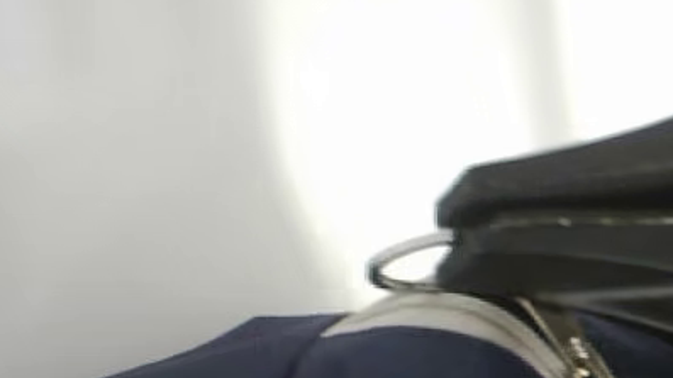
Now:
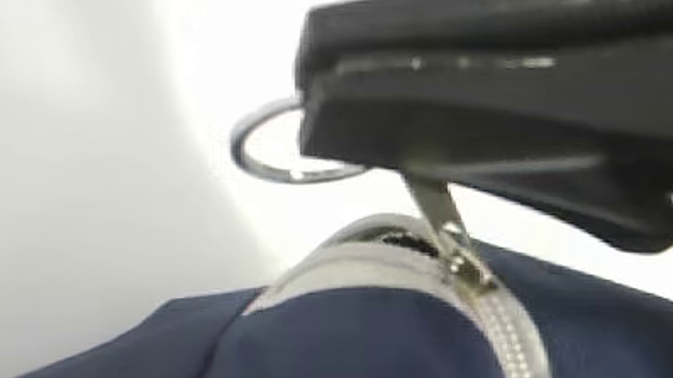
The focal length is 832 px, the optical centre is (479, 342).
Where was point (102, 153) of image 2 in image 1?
[202, 183]
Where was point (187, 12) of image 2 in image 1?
[289, 60]
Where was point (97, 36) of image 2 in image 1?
[209, 77]
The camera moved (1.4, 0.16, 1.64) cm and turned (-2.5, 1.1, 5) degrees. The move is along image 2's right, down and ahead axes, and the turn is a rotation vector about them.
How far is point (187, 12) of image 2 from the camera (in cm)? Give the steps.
In image 1: (289, 60)
Lens distortion: small
Without the rotation = (289, 60) rotated by (2.5, -1.1, -5) degrees = (243, 36)
Shift in x = 243 - 187 = 56 px
Pixels from centre = 243 - 479 = -236 px
Depth = (focal length * move right - pixels from centre * move ahead) / shift = (832 * 1.4 - (-236) * 1.64) / 56 = (1164.8 - (-387.04)) / 56 = 1551.84 / 56 = 27.7 cm
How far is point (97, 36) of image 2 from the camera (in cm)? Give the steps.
In image 1: (209, 77)
Lens distortion: small
Without the rotation = (209, 77) rotated by (2.5, -1.1, -5) degrees = (163, 60)
Shift in x = 163 - 97 = 66 px
Pixels from centre = 163 - 479 = -316 px
Depth = (focal length * move right - pixels from centre * move ahead) / shift = (832 * 1.4 - (-316) * 1.64) / 66 = (1164.8 - (-518.24)) / 66 = 1683.04 / 66 = 25.5 cm
